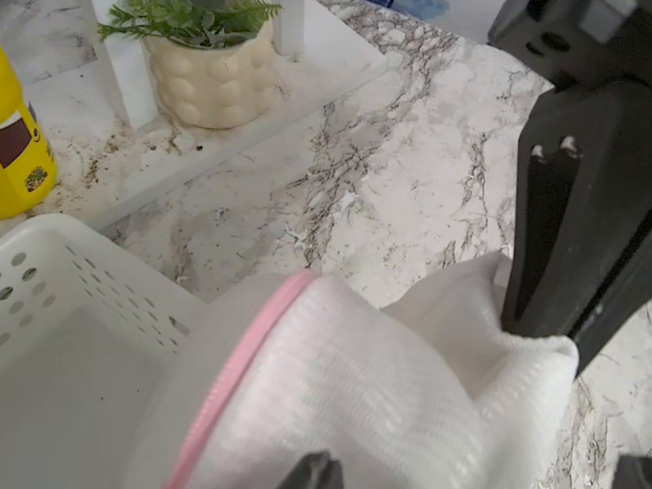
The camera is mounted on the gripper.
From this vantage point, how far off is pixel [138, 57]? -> Its depth is about 453 millimetres.
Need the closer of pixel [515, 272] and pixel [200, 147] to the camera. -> Pixel [515, 272] is nearer the lens.
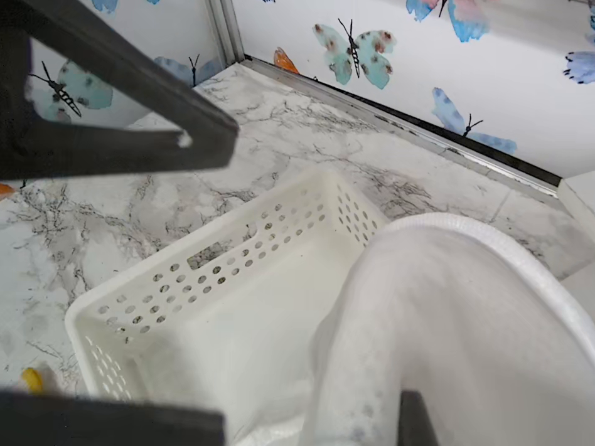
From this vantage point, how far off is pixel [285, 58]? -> Its depth is about 720 millimetres.
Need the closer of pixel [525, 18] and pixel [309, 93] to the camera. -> Pixel [525, 18] is nearer the lens.
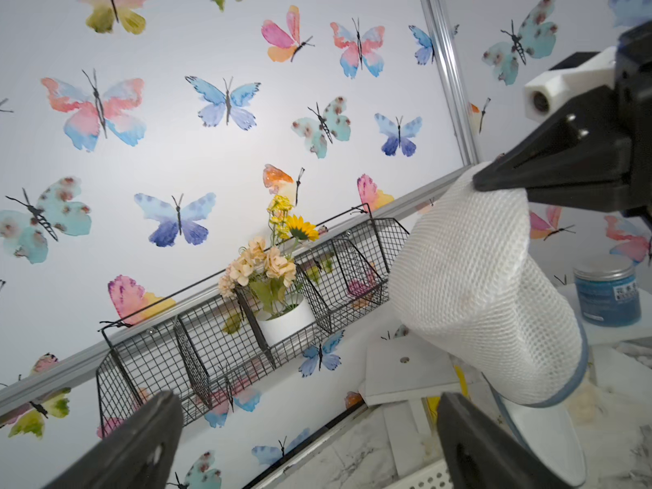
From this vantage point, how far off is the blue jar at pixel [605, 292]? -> Its depth is about 426 millimetres.
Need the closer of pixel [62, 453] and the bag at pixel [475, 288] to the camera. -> The bag at pixel [475, 288] is nearer the lens.
